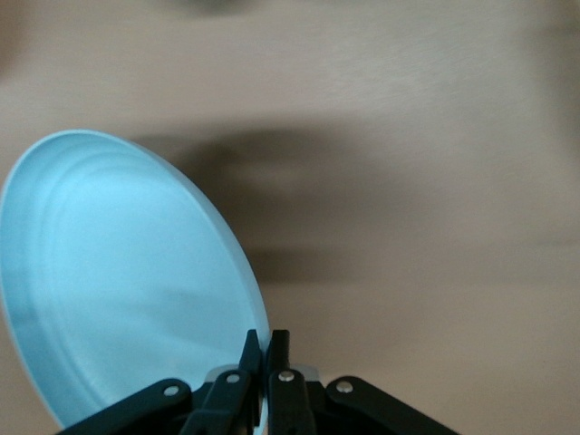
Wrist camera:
Next, the distance between the spot at pixel (258, 252) and the blue plate at pixel (118, 281). In cm, please. Answer in a sentence. Between the spot at pixel (258, 252) and the blue plate at pixel (118, 281), the distance is 10.4 cm.
Camera distance of the spot at pixel (430, 79)? In cm, please. Answer in a sentence. The camera sees the spot at pixel (430, 79) at a depth of 22.5 cm.
Need depth of the spot at pixel (503, 43) from the camera. In cm, please. Answer in a sentence. The camera sees the spot at pixel (503, 43) at a depth of 21.4 cm.
Tell me the distance between the camera and the blue plate at pixel (118, 281). In cm, please. Answer in a sentence. The camera is separated from the blue plate at pixel (118, 281) by 19.7 cm.
Find how much deeper the spot at pixel (54, 321) is than the spot at pixel (188, 409) in this image. In cm, please. Answer in a sentence. The depth offset of the spot at pixel (54, 321) relative to the spot at pixel (188, 409) is 10.8 cm.
Distance of the spot at pixel (258, 252) from the lens? In cm, please. Answer in a sentence. From the lens, the spot at pixel (258, 252) is about 27.1 cm away.
Is it more than 9.5 cm from the camera to the spot at pixel (87, 146)? Write 1 for yes and 0 for no. 1
